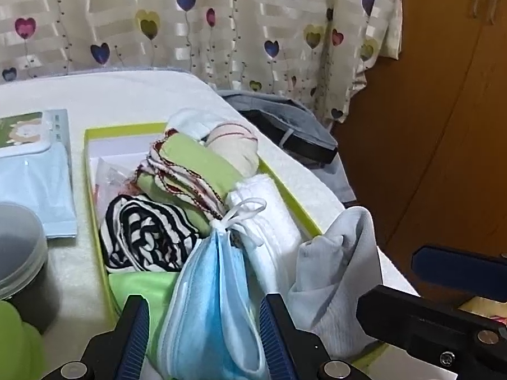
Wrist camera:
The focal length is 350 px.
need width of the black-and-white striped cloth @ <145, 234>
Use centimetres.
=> I'd put it at 4.5 centimetres.
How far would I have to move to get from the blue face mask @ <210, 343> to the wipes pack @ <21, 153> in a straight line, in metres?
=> About 0.180 metres.
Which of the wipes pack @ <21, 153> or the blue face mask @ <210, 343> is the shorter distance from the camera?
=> The blue face mask sits closer.
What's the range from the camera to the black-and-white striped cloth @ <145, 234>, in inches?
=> Approximately 8.3 inches.
